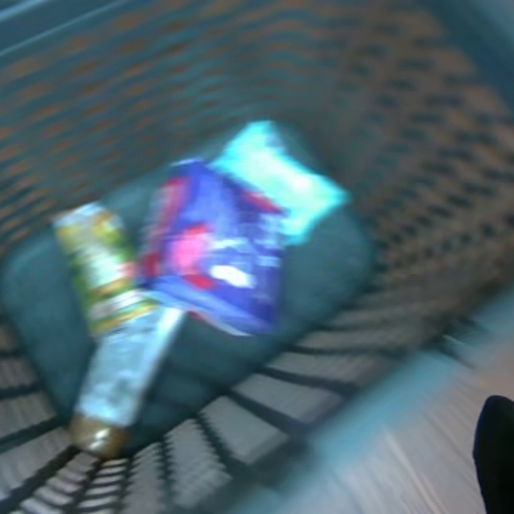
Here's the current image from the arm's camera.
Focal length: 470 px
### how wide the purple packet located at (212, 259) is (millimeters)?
127 millimeters or so.

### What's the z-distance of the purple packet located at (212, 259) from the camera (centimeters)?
Approximately 40.2 centimeters.

